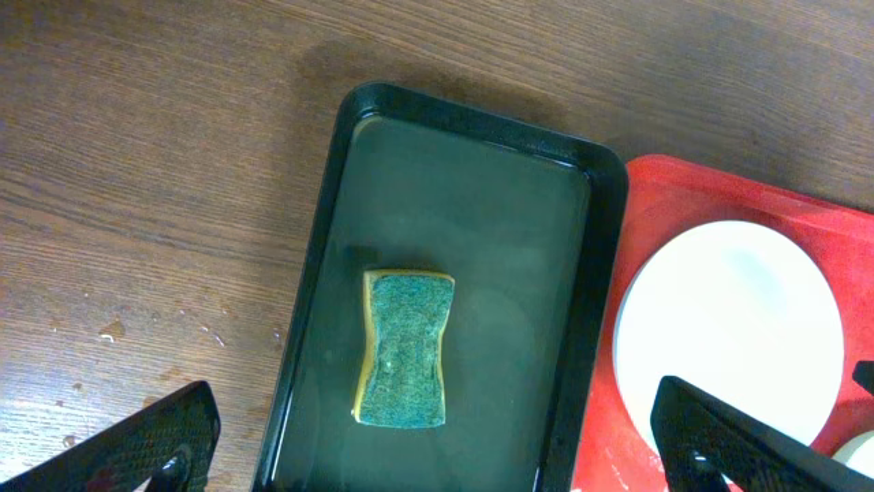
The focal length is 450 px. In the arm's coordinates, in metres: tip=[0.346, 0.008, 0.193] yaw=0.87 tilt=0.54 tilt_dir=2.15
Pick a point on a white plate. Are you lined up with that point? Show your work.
White plate: pixel (729, 319)
Going straight down, the gripper lands at: (385, 320)
Offset right in the image ~ 0.266 m
Offset up in the image ~ -0.005 m
Image right, in the arm's axes = (cos(yaw), sin(yaw)) = (cos(0.87), sin(0.87)) = (0.645, 0.764)
Image up, in the arm's axes = (-sin(yaw), cos(yaw)) = (-0.764, 0.645)
Move = offset right * image right + offset up * image up = 0.266 * (0.645, 0.764) + (-0.005) * (-0.764, 0.645) = (0.175, 0.200) m
Target = tip + move = (0.346, 0.008) + (0.175, 0.200) = (0.521, 0.208) m
Length of the move = sqrt(0.175**2 + 0.200**2) = 0.266 m
Lined up (within 0.02 m)? 0.266 >= 0.02, so no
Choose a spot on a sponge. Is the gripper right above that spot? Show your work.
Sponge: pixel (407, 294)
Going straight down, the gripper lands at: (385, 320)
Offset right in the image ~ 0.013 m
Offset up in the image ~ 0.016 m
Image right, in the arm's axes = (cos(yaw), sin(yaw)) = (cos(0.87), sin(0.87)) = (0.645, 0.764)
Image up, in the arm's axes = (-sin(yaw), cos(yaw)) = (-0.764, 0.645)
Move = offset right * image right + offset up * image up = 0.013 * (0.645, 0.764) + 0.016 * (-0.764, 0.645) = (-0.004, 0.020) m
Target = tip + move = (0.346, 0.008) + (-0.004, 0.020) = (0.342, 0.028) m
Length of the move = sqrt((-0.004)**2 + 0.020**2) = 0.02040 m
Lined up (within 0.02 m)? 0.02040 >= 0.02, so no
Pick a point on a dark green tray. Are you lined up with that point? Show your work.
Dark green tray: pixel (469, 196)
Going straight down, the gripper lands at: (385, 320)
Offset right in the image ~ 0.057 m
Offset up in the image ~ 0.082 m
Image right, in the arm's axes = (cos(yaw), sin(yaw)) = (cos(0.87), sin(0.87)) = (0.645, 0.764)
Image up, in the arm's axes = (-sin(yaw), cos(yaw)) = (-0.764, 0.645)
Move = offset right * image right + offset up * image up = 0.057 * (0.645, 0.764) + 0.082 * (-0.764, 0.645) = (-0.026, 0.096) m
Target = tip + move = (0.346, 0.008) + (-0.026, 0.096) = (0.320, 0.104) m
Length of the move = sqrt((-0.026)**2 + 0.096**2) = 0.099 m
Lined up (within 0.02 m)? 0.099 >= 0.02, so no
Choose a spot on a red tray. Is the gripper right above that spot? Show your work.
Red tray: pixel (684, 196)
Going straight down, the gripper lands at: (385, 320)
Offset right in the image ~ 0.228 m
Offset up in the image ~ 0.089 m
Image right, in the arm's axes = (cos(yaw), sin(yaw)) = (cos(0.87), sin(0.87)) = (0.645, 0.764)
Image up, in the arm's axes = (-sin(yaw), cos(yaw)) = (-0.764, 0.645)
Move = offset right * image right + offset up * image up = 0.228 * (0.645, 0.764) + 0.089 * (-0.764, 0.645) = (0.079, 0.232) m
Target = tip + move = (0.346, 0.008) + (0.079, 0.232) = (0.425, 0.240) m
Length of the move = sqrt(0.079**2 + 0.232**2) = 0.245 m
Lined up (within 0.02 m)? 0.245 >= 0.02, so no
